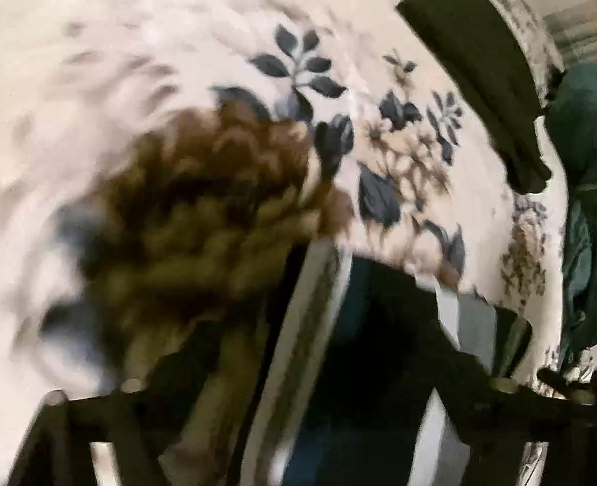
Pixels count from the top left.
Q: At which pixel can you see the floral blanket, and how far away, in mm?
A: (166, 51), 141mm
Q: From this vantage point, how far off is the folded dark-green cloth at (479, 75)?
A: about 259mm
